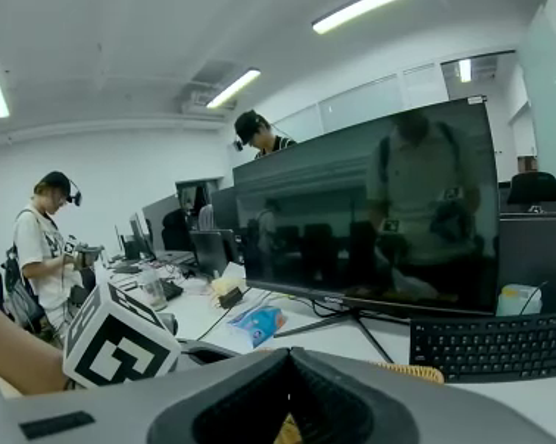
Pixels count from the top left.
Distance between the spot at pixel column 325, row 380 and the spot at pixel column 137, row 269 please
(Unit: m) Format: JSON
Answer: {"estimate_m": 1.96}
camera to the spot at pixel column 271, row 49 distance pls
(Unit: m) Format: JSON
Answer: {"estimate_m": 3.12}
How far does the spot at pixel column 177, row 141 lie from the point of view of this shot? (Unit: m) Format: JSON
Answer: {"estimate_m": 4.06}
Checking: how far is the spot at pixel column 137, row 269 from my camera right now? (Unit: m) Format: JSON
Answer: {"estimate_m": 1.62}
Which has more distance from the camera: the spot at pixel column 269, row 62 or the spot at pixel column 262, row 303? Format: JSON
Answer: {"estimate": "spot at pixel column 269, row 62"}
